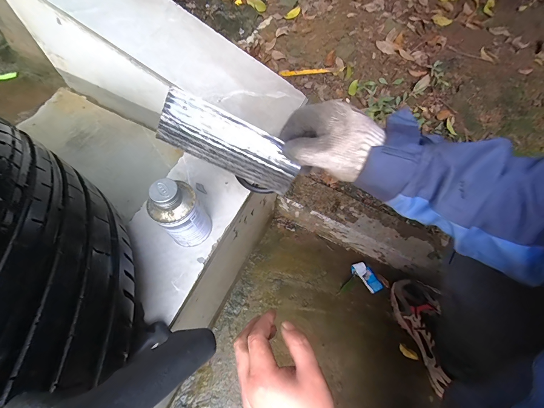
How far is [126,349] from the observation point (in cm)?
29.1

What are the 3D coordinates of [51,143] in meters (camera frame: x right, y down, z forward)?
(-0.474, -0.130, 0.602)

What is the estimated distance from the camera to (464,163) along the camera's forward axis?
0.905 ft

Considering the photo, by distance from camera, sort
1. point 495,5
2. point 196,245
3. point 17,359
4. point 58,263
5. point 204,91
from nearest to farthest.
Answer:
point 17,359 < point 58,263 < point 196,245 < point 204,91 < point 495,5

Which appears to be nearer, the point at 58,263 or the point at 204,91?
the point at 58,263

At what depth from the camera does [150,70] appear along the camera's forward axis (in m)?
0.48

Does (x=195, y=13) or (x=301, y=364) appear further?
(x=195, y=13)

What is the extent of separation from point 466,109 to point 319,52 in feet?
1.61

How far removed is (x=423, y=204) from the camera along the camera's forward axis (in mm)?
315

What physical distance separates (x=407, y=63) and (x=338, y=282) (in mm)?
728

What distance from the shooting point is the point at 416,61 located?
2.978 ft

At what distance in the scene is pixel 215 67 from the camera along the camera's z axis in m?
0.52

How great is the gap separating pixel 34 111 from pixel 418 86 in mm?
1028

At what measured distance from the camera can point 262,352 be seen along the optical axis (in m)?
0.29

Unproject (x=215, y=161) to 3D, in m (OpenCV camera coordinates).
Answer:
(-0.073, -0.055, 0.365)

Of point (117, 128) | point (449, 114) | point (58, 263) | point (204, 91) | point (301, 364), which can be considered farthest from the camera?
point (449, 114)

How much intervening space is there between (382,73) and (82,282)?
975 mm

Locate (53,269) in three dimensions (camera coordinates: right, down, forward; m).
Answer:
(-0.184, 0.055, 0.235)

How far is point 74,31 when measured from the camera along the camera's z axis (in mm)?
479

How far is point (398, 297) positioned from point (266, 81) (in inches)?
24.08

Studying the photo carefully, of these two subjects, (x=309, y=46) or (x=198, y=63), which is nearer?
(x=198, y=63)

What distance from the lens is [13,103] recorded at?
640 mm

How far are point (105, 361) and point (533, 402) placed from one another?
36.1 cm
